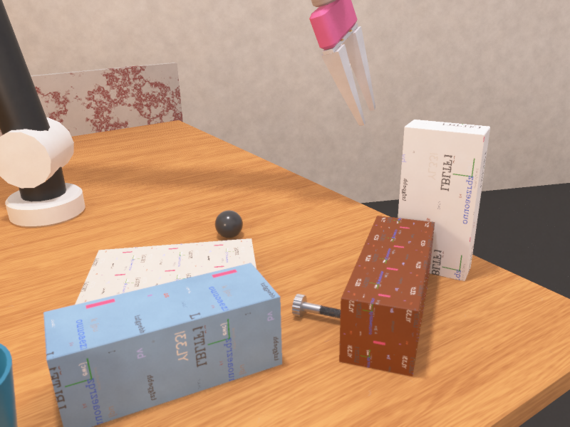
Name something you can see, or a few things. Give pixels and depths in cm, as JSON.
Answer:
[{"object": "box", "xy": [387, 296], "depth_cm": 45.7}, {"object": "bolt", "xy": [306, 307], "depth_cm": 54.5}, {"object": "ball", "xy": [229, 224], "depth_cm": 71.2}]

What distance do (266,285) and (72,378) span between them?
175mm

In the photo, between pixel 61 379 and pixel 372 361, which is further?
pixel 372 361

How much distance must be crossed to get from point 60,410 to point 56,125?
533 millimetres

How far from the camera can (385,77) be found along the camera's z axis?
111.89 inches

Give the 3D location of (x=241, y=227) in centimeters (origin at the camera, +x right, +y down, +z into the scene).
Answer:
(-6.2, 2.0, 72.5)

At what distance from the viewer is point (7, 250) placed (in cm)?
71.5

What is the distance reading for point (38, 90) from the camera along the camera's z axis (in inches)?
47.89

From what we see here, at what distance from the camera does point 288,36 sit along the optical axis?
2.66 metres

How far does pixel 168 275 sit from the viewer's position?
0.60 meters

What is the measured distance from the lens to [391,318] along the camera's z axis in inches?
17.62

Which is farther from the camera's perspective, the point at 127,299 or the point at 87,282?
the point at 87,282

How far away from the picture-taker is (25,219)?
0.78m

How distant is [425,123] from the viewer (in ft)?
1.94

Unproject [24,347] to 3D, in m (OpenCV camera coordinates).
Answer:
(-0.262, 0.135, 0.515)

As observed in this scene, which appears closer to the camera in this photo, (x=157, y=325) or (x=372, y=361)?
(x=157, y=325)

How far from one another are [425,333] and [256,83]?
235.6cm

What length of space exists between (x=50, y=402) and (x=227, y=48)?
239.8cm
